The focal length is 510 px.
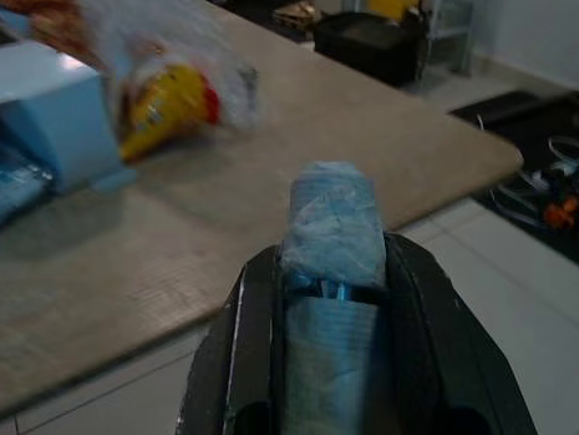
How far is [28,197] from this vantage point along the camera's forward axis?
1.056 feet

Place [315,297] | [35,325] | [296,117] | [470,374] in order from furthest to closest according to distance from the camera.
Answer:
[296,117], [35,325], [315,297], [470,374]

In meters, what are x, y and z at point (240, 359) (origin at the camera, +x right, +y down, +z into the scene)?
(-0.007, 0.019, 0.071)

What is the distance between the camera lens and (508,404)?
6.6cm

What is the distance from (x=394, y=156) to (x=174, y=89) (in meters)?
0.18

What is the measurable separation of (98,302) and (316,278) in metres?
0.22

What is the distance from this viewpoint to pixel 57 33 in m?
0.39

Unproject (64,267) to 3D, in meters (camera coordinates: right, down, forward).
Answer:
(-0.131, 0.029, 0.298)

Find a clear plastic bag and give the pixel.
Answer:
(135,3)

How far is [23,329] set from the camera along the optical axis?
0.856ft

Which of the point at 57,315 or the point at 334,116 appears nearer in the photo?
the point at 57,315

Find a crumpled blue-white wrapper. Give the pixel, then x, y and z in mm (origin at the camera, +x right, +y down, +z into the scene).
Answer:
(331, 217), at (8, 0, 99)

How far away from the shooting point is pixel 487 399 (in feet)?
0.21

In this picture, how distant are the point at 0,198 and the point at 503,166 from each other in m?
0.35

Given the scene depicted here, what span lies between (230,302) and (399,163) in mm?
325

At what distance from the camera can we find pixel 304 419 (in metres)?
0.08

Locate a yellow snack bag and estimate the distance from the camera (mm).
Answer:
(164, 106), 359 mm

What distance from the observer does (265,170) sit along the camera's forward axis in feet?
1.26

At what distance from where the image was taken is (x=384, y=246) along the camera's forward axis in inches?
3.83

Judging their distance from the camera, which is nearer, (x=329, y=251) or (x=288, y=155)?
(x=329, y=251)
